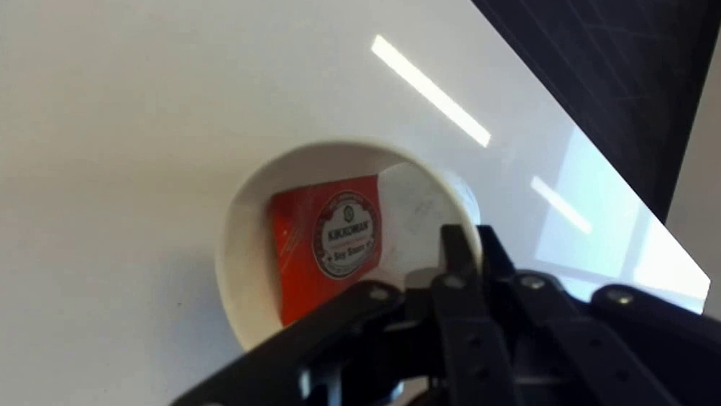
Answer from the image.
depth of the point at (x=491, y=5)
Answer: ~1.64 metres
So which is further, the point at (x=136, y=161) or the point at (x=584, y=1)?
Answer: the point at (x=584, y=1)
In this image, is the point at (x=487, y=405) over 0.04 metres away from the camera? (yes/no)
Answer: yes
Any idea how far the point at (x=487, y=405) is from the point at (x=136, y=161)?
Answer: ~0.16 metres
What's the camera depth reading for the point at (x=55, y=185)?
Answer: ~0.18 metres
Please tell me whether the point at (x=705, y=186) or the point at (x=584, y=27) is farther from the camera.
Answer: the point at (x=705, y=186)
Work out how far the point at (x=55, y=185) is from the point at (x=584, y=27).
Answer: ~2.21 metres
